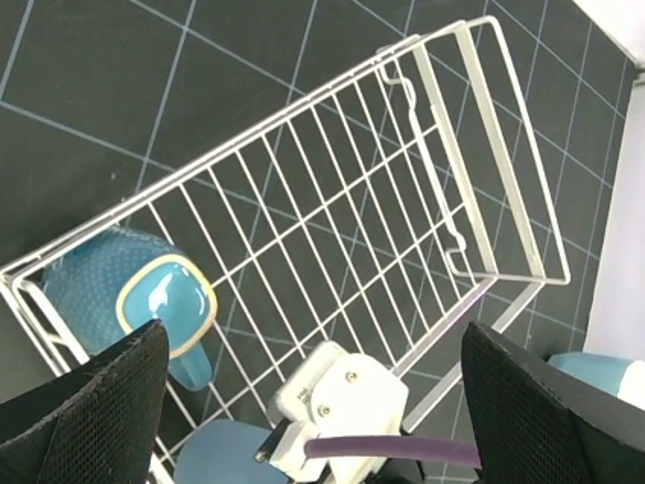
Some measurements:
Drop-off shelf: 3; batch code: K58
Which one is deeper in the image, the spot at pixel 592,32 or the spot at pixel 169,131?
The spot at pixel 592,32
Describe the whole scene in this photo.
A white rack lies over a dark surface marked with a grid of pale lines, with a blue mug at its left end. More blue items are partly in view at the bottom and right edges. Dark gripper fingers and a white mechanical part with a purple cable show in the foreground.
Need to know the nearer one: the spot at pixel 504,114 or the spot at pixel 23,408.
The spot at pixel 23,408
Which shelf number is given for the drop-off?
The drop-off shelf is number 3.
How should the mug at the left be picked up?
Grip it gently and lift it slowly so it doesn't catch on the bars beside it.
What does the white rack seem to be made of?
Coated metal wire
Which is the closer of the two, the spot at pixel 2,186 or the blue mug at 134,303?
The blue mug at 134,303
